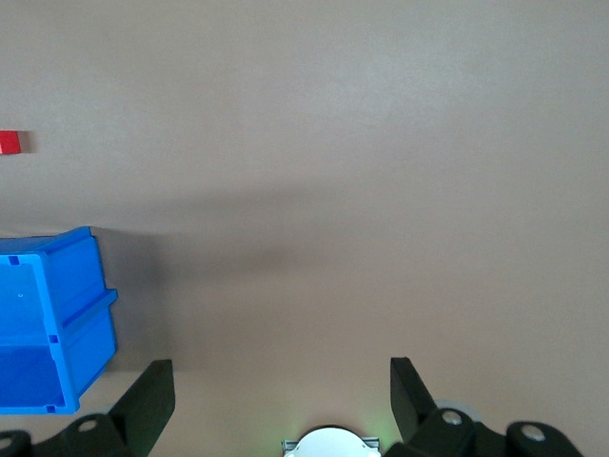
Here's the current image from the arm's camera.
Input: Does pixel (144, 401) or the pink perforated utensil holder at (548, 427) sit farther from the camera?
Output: I can't see the pink perforated utensil holder here.
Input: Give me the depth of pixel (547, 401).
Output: around 66.4 centimetres
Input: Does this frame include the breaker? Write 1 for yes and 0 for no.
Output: 0
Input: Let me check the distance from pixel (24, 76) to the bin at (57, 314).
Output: around 36.8 centimetres
